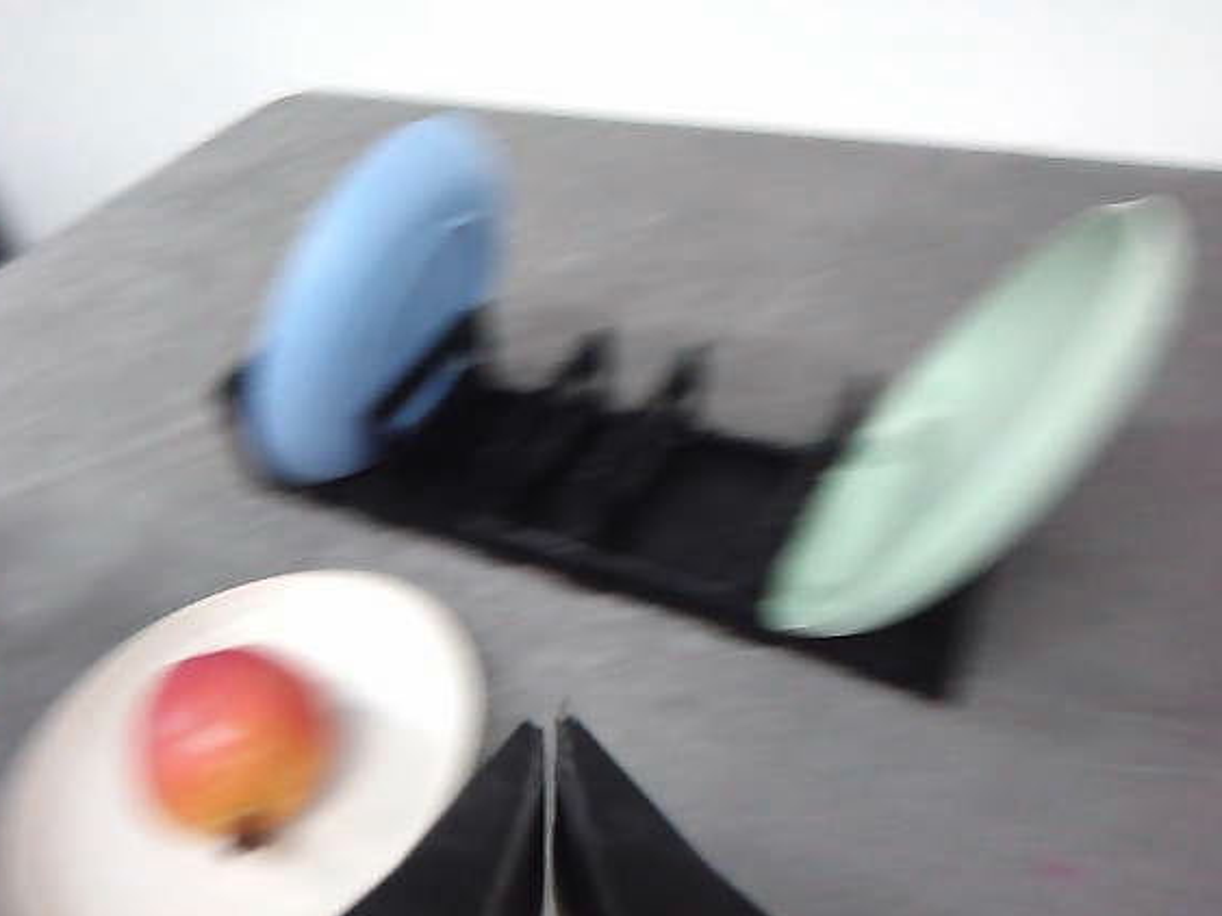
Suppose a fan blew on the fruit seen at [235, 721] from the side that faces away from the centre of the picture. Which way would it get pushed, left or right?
Right
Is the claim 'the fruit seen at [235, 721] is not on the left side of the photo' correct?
No
